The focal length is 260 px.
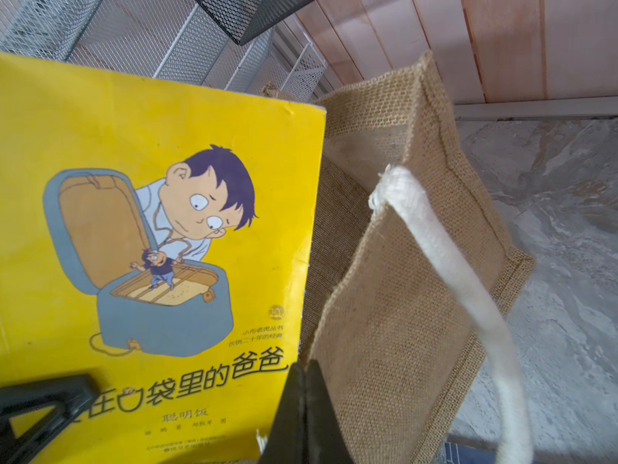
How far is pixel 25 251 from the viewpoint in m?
0.097

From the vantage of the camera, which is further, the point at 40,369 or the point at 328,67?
the point at 328,67

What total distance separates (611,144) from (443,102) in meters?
0.278

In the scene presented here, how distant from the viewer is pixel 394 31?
1.174ft

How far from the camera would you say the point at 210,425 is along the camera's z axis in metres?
0.132

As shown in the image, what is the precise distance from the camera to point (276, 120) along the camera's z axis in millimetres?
107

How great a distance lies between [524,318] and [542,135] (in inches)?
7.48

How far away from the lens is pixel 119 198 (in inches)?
3.95

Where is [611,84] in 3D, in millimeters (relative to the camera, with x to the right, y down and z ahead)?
(310, -140, 267)

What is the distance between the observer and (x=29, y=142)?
0.291 ft

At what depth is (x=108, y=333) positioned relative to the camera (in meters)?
0.114

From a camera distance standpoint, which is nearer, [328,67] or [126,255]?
[126,255]

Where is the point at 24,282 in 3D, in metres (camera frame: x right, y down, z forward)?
(-0.112, 0.019, 0.101)

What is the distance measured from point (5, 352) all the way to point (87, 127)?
0.300 ft

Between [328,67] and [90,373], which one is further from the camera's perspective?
[328,67]

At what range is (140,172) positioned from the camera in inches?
3.90

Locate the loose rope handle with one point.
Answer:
[451,273]

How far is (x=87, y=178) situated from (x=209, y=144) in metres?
0.046
